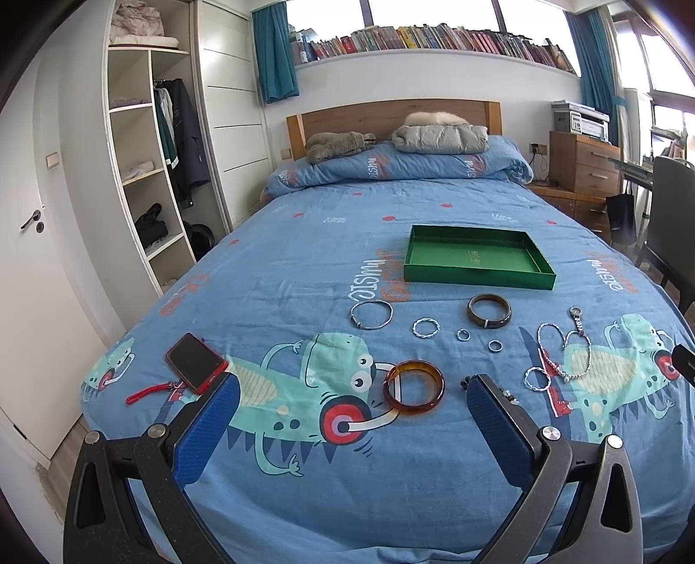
Prompt: Tell me the distance from the camera to the spot at pixel (501, 199).
Response: 0.956m

Prompt: How much depth separates the spot at pixel (355, 422) from the spot at pixel (367, 172)?
Response: 1.074m

Prompt: Measure the straight-line distance from the spot at pixel (353, 273) to the spot at pixel (466, 166).
Response: 1.156m

Prompt: Looking at this photo, what's the depth of the spot at pixel (353, 273)?
Response: 0.545m

